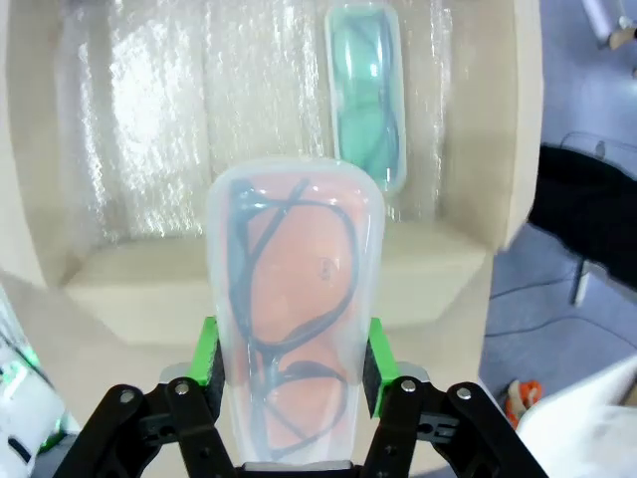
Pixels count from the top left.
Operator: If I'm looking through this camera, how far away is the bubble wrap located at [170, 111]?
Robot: 28.3 centimetres
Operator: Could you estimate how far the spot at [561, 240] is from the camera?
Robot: 86.1 centimetres
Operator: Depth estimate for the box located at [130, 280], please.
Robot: 25.2 centimetres
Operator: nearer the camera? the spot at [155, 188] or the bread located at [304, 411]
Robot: I can't tell, because I don't see any bread.
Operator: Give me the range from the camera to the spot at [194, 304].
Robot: 25.8 centimetres
